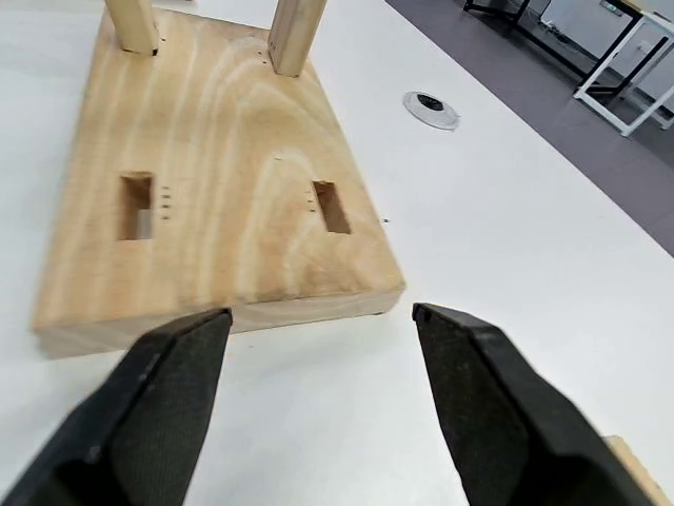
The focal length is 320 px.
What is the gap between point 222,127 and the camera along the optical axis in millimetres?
178

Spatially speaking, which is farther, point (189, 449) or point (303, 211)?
point (303, 211)

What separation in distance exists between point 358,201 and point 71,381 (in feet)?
0.506

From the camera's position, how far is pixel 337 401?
15.1 cm

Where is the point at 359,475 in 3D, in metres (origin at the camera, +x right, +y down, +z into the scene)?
(0.011, 0.086, 0.139)

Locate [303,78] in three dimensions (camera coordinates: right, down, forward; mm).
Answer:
(-22, -141, 229)

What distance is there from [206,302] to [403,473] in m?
0.115

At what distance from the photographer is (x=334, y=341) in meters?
0.165

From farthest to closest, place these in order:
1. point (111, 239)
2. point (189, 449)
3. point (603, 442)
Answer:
point (111, 239) > point (189, 449) > point (603, 442)

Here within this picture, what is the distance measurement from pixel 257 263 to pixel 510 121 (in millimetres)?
392

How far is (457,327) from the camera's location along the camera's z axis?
0.074m

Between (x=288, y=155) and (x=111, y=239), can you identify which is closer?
(x=111, y=239)

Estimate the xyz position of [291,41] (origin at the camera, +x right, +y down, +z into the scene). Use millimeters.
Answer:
(-28, -151, 206)

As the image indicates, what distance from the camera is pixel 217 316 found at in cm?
9.1

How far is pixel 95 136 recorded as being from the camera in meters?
0.154

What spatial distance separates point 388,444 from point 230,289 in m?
0.101

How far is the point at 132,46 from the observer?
0.189 metres

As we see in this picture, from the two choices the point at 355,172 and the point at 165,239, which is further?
the point at 355,172

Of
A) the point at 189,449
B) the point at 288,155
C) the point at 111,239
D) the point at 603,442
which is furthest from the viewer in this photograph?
the point at 288,155

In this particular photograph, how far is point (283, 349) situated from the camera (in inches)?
6.08

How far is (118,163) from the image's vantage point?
14.9cm

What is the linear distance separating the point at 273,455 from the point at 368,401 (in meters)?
0.049
